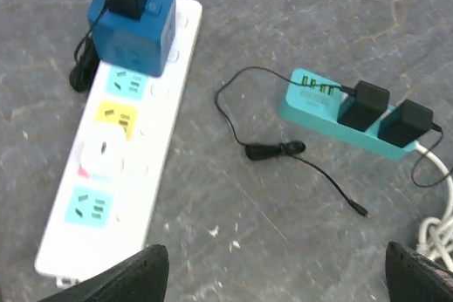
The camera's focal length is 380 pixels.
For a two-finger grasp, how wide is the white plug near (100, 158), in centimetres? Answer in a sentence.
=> A gripper closing on the white plug near (100, 158) needs an opening of about 3.1 cm.
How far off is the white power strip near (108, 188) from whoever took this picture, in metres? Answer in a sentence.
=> The camera sees the white power strip near (108, 188) at a depth of 0.330 m.
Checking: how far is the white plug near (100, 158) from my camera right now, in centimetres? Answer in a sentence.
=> The white plug near (100, 158) appears at a camera distance of 29.5 cm.
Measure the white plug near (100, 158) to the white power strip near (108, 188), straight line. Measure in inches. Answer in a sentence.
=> The Euclidean distance from the white plug near (100, 158) to the white power strip near (108, 188) measures 1.7 in.
